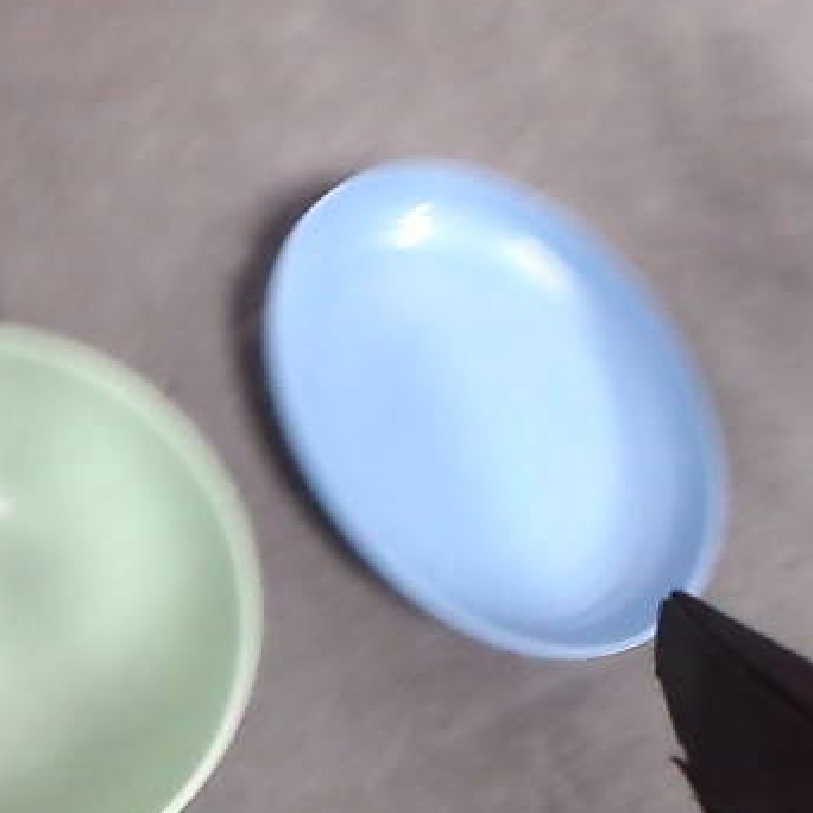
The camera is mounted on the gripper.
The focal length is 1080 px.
What's the distance from the claw tips to the green bowl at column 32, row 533, in millimeters?
=> 215 millimetres.
By how much, and which way, is the blue plate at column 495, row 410 off to the side of the gripper, in millimeters?
=> 90 millimetres to the right.
Along the direction of approach, how far does the blue plate lie ahead of the tips, in millimeters?
=> 286 millimetres.
